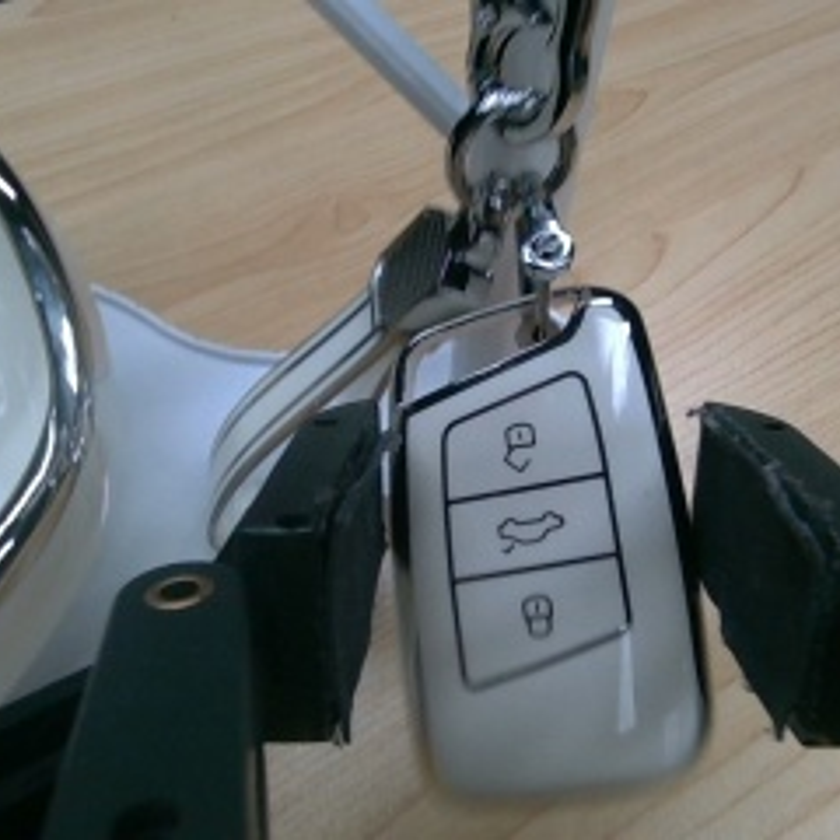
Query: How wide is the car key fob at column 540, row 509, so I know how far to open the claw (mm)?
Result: Probably around 36 mm.
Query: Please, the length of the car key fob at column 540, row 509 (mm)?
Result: My estimate is 61 mm.
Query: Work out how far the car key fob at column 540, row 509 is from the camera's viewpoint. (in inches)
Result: Around 3.7 in.
